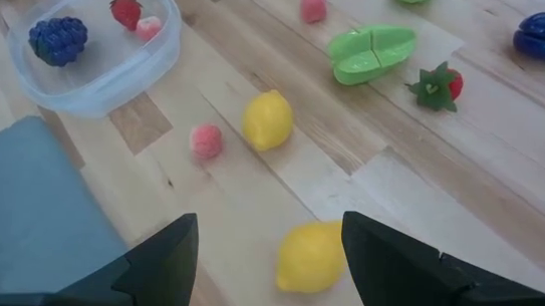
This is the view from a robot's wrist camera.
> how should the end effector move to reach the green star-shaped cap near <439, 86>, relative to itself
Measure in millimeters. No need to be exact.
Right: 146 mm, up: 26 mm, forward: 168 mm
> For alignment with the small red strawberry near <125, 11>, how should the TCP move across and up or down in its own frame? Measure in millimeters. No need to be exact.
Left: 140 mm, up: 92 mm
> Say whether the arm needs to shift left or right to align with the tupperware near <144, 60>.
Left
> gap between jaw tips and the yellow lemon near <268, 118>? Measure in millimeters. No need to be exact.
~163 mm
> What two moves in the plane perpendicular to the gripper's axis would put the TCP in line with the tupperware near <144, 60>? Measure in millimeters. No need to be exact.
Left: 105 mm, up: 42 mm
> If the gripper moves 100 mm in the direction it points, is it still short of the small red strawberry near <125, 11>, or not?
Yep
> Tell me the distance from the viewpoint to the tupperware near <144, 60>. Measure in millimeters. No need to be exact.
~317 mm
